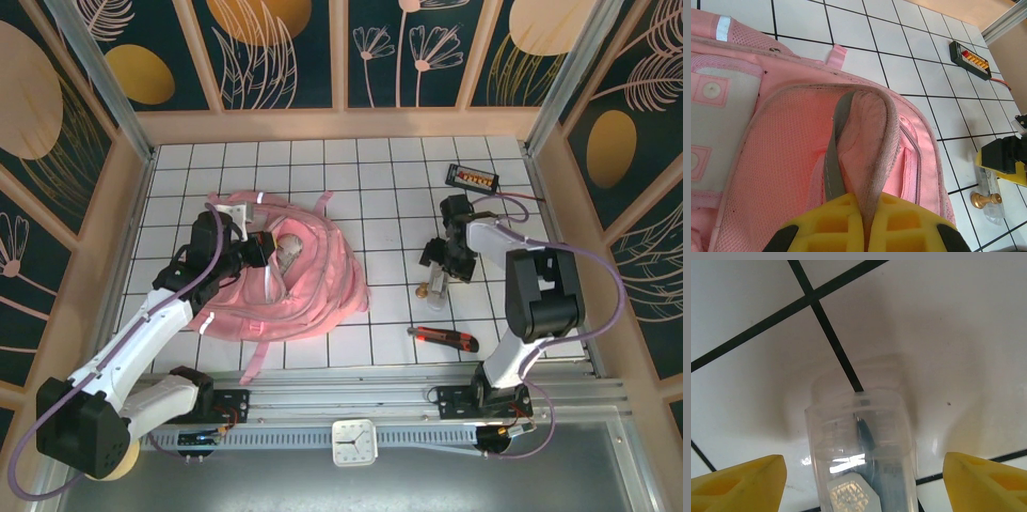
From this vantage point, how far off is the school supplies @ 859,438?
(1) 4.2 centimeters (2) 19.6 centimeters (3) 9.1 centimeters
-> 3
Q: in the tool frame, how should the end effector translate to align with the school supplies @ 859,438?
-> left: 0.2 centimeters and up: 1.2 centimeters
